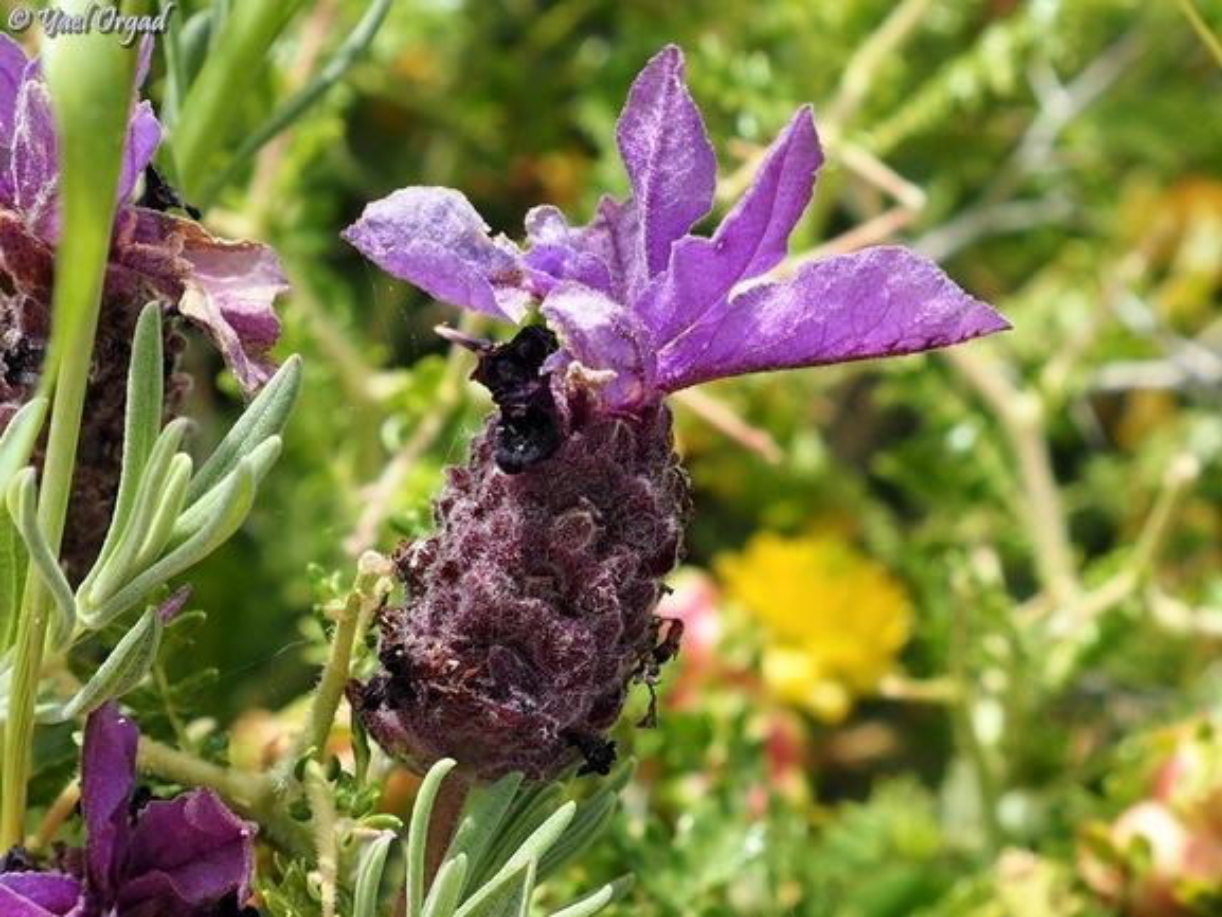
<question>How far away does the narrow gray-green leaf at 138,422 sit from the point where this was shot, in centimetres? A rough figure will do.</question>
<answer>Approximately 12 centimeters</answer>
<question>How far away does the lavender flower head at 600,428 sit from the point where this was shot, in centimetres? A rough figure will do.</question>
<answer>Approximately 13 centimeters</answer>
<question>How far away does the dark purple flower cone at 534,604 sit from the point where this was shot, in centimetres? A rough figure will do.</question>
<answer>Approximately 13 centimeters</answer>
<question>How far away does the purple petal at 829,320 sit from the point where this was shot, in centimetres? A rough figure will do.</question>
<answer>Approximately 12 centimeters</answer>
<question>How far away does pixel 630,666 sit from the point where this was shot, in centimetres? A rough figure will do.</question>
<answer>Approximately 13 centimeters</answer>
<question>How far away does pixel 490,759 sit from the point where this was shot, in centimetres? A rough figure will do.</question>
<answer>Approximately 13 centimeters</answer>
